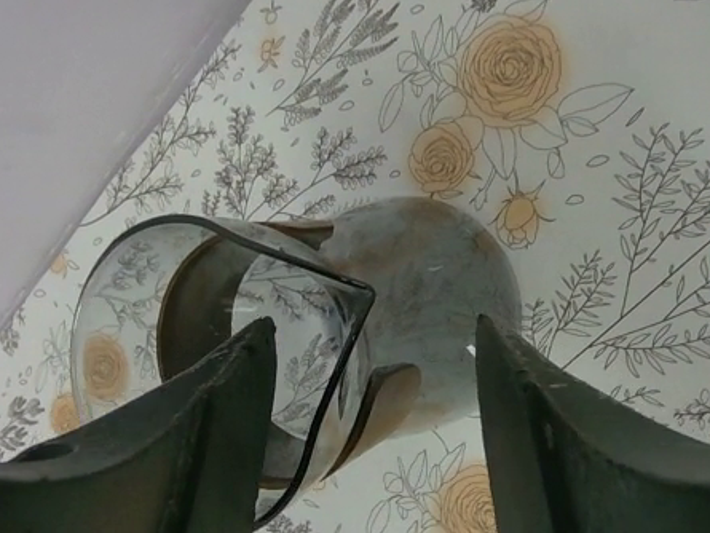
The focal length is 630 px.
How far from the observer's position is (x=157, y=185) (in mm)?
316

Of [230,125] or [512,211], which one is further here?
[230,125]

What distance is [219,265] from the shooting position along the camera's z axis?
17.7 cm

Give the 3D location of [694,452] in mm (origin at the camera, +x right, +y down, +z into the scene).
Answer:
(41, 22, 73)

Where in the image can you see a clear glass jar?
[319, 324]

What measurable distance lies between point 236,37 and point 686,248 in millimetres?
211

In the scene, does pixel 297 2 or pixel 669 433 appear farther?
pixel 297 2

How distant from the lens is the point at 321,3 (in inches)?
10.46

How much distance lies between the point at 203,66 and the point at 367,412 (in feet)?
0.70

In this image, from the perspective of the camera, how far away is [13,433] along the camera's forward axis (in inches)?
15.06

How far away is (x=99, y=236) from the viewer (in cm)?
33.8

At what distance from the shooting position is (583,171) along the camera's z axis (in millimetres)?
218

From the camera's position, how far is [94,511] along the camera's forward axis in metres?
0.05

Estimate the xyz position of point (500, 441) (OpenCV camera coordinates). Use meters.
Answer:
(0.024, 0.029, 0.103)

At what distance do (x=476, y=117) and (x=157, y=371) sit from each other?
0.14 meters

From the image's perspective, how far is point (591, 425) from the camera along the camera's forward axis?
0.08 meters

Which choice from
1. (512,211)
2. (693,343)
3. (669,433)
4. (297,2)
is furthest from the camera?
(297,2)

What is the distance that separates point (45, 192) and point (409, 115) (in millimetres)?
189
